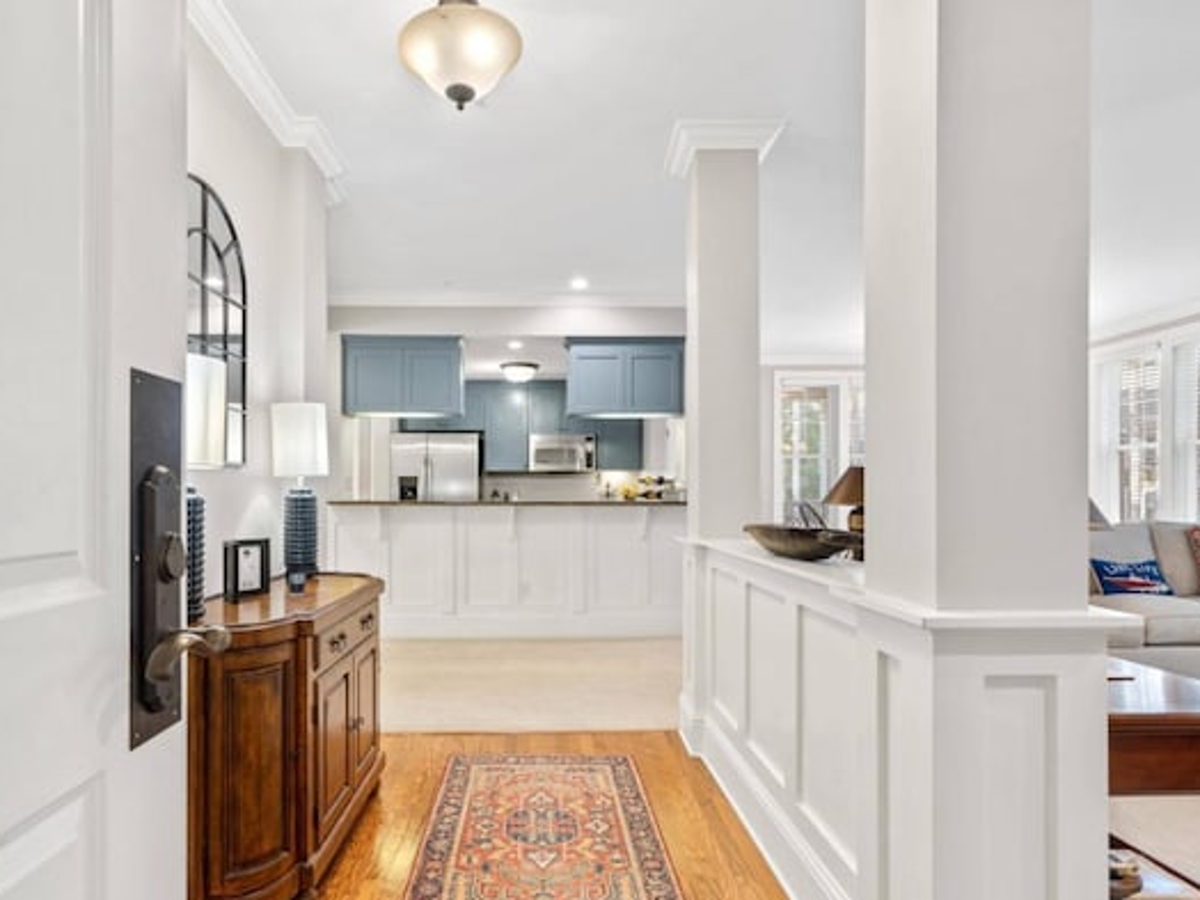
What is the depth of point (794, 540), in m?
2.131
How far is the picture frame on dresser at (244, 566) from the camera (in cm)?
223.2
